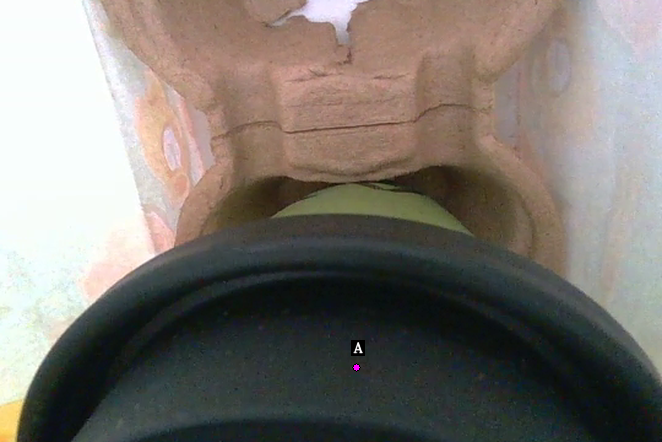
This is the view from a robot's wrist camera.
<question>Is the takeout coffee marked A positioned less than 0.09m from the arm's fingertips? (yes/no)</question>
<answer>Yes.</answer>
